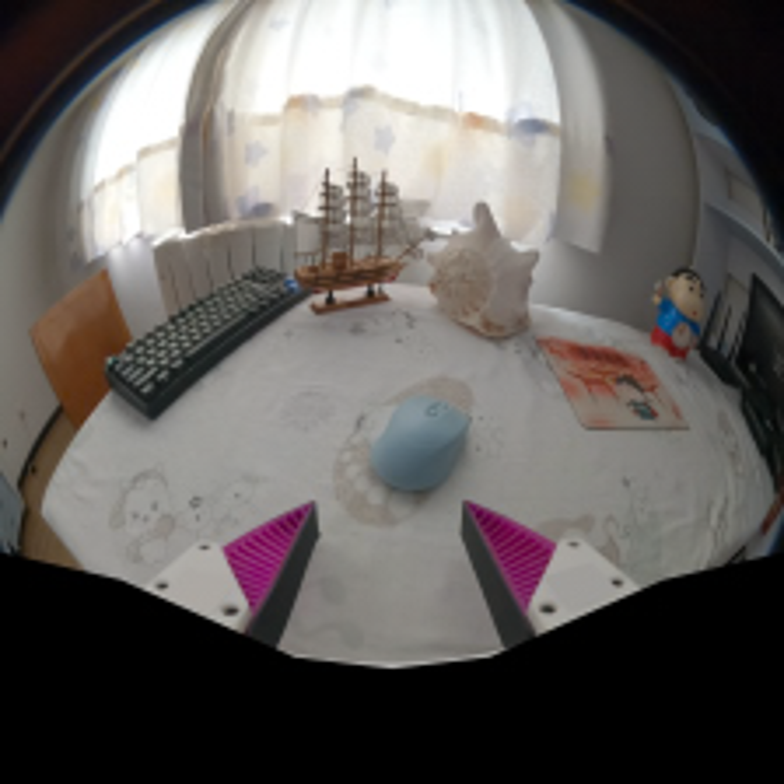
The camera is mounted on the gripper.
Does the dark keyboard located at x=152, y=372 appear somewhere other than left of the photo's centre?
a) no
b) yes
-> a) no
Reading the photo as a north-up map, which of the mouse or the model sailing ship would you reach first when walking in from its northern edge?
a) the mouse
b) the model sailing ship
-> b) the model sailing ship
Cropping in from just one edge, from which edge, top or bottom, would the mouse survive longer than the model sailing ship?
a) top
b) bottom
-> a) top
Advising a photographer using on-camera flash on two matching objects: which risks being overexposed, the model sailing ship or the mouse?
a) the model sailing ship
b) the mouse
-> b) the mouse
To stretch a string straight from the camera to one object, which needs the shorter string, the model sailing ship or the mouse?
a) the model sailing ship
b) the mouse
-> b) the mouse
